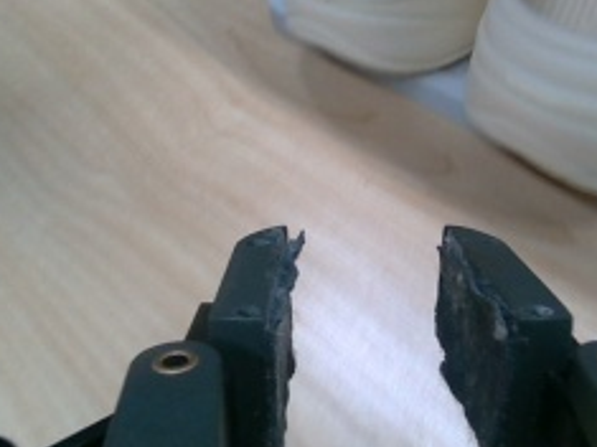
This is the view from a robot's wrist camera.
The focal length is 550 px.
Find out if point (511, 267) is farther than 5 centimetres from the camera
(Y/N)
Y.
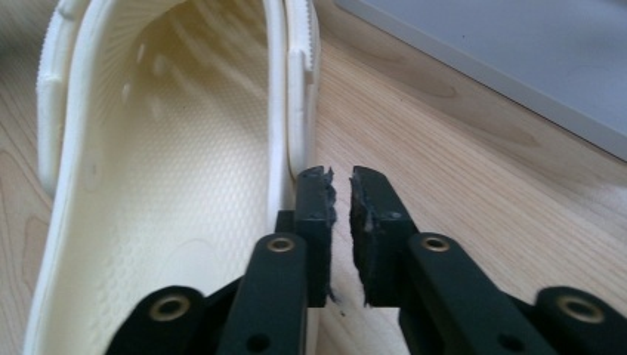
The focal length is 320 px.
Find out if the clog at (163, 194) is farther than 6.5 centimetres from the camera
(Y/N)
Y.
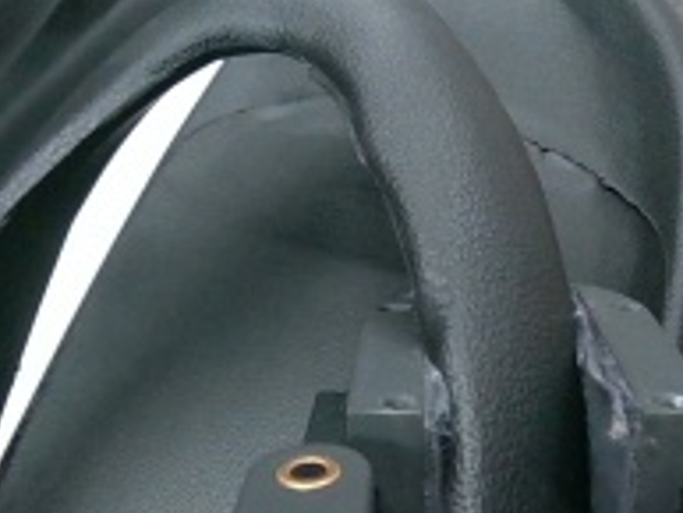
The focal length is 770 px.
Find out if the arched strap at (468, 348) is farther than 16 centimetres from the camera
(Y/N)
N.
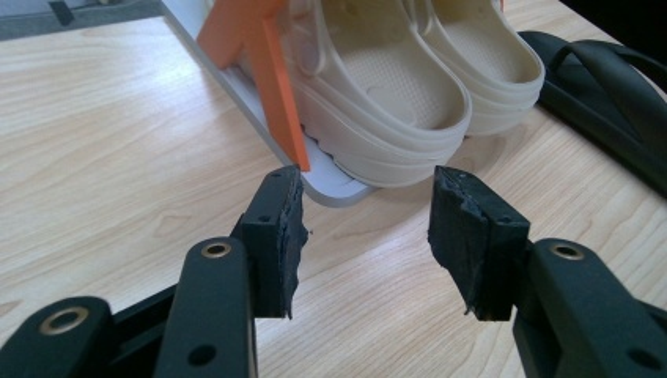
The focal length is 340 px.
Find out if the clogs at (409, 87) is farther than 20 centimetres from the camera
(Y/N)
Y.
